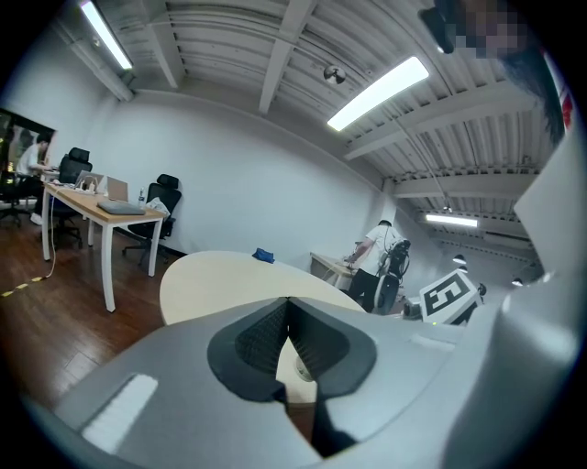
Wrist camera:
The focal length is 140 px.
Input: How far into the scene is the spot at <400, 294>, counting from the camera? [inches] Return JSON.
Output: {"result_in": 117.3}
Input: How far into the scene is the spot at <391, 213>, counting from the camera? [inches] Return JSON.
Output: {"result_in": 91.8}
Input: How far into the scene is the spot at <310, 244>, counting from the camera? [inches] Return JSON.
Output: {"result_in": 80.2}
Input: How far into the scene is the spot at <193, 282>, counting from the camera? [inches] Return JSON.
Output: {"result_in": 13.5}
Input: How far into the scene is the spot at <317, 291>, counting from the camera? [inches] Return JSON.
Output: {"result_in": 24.8}
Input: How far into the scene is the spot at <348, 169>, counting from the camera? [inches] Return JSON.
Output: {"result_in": 80.2}
